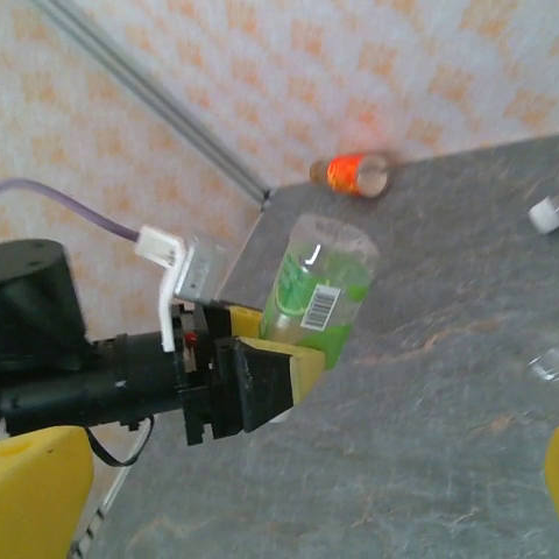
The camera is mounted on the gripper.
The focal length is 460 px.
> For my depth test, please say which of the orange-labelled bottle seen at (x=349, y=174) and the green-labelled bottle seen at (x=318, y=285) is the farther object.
orange-labelled bottle
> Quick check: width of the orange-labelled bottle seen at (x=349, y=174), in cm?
5.7
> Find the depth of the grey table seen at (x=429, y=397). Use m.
0.447
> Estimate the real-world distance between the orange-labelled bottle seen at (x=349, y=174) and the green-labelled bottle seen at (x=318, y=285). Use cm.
38.1
